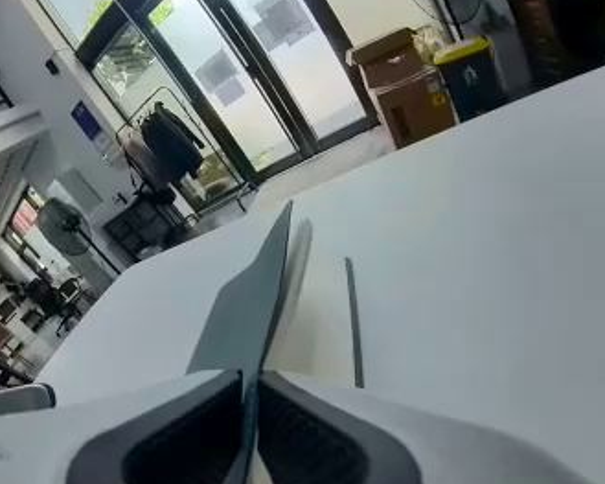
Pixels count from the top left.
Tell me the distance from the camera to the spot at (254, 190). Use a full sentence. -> From where the picture was taken, the spot at (254, 190) is about 313 centimeters away.
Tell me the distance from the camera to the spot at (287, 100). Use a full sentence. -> From where the picture was taken, the spot at (287, 100) is about 262 centimeters away.
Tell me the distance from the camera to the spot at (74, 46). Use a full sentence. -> From where the picture was taken, the spot at (74, 46) is about 223 centimeters away.
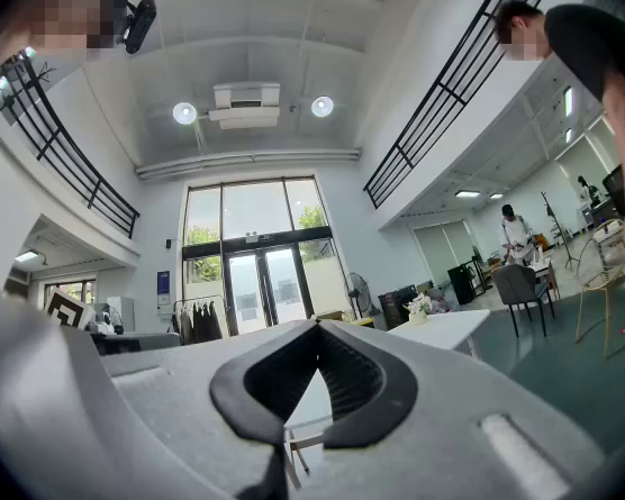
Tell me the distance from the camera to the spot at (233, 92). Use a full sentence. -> From where the picture was taken, the spot at (233, 92) is about 251 centimeters away.
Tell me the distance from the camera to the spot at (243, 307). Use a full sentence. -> From where the picture was taken, the spot at (243, 307) is about 323 centimeters away.
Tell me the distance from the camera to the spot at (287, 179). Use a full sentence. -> From where the picture was taken, the spot at (287, 179) is about 448 centimeters away.
